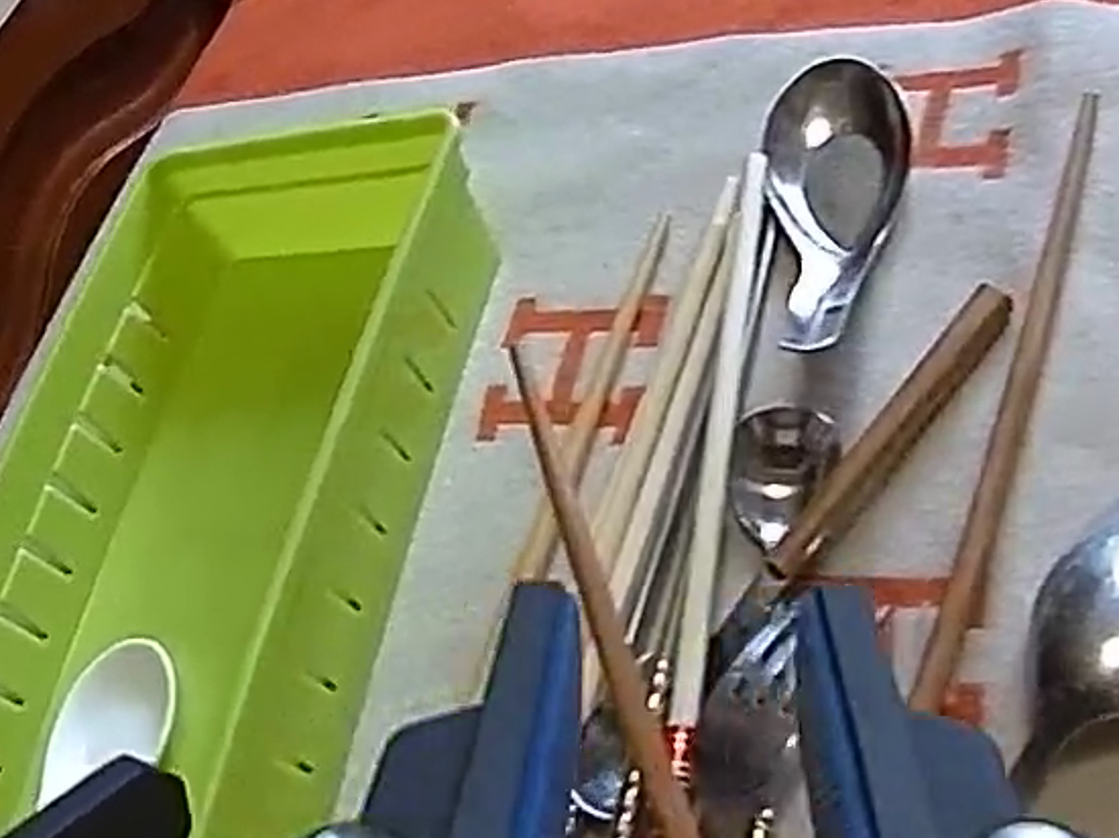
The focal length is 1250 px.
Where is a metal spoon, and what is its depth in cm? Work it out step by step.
Location: (833, 137)
Edge pixels: (770, 204), (898, 204)
Apparent size = 898 - 770 = 128 px
Physical size ~ 3.3 cm
Distance = focal length * physical size / apparent size = 1250 * 3.3 / 128 = 32.2 cm
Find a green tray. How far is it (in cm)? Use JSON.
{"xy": [210, 458], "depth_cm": 34.1}
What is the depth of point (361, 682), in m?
0.279
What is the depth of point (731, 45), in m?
0.377
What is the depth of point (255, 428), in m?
0.342
